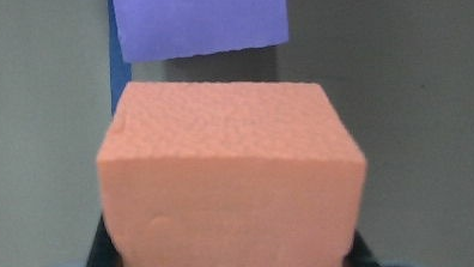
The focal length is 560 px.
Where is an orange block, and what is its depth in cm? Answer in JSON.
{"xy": [230, 181], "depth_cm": 11.6}
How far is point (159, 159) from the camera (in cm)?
11.6
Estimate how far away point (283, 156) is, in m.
0.115
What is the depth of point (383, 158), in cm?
24.9
